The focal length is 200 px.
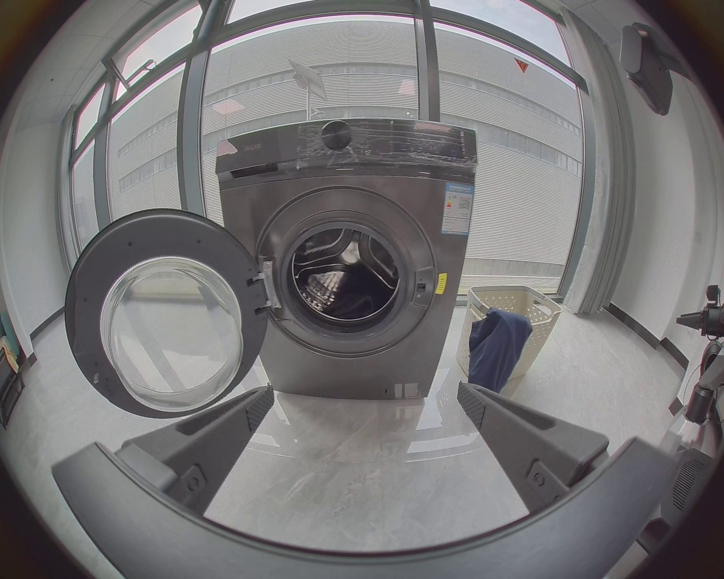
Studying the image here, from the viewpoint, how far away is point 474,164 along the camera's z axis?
326mm

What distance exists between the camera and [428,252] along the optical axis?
1.400 ft

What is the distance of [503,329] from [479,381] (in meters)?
0.198

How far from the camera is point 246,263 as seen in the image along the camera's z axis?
389 mm

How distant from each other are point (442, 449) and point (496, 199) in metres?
1.397

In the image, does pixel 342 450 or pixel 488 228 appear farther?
pixel 488 228

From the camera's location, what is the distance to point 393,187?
366mm

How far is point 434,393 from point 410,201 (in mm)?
687

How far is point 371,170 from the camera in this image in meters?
0.350

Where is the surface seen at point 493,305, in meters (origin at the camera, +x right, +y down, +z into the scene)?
(0.603, 0.074, 0.790)

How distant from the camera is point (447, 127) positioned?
308 millimetres

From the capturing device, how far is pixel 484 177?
1014 millimetres

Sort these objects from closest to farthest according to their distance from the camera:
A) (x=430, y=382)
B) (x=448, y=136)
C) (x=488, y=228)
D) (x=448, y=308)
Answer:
1. (x=448, y=136)
2. (x=448, y=308)
3. (x=430, y=382)
4. (x=488, y=228)

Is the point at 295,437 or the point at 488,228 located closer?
the point at 295,437

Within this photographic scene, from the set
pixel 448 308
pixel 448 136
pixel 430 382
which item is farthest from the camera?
pixel 430 382

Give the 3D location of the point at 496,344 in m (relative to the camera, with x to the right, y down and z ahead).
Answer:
(0.424, 0.175, 0.531)

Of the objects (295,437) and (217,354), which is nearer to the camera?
(217,354)

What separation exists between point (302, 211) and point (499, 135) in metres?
1.386

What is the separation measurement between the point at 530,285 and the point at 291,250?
5.930 feet

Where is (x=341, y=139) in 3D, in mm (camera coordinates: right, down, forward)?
(-39, -287, 318)

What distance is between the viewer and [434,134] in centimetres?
31.4

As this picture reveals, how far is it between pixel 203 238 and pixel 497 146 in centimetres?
155.3

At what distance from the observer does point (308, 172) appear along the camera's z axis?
356mm
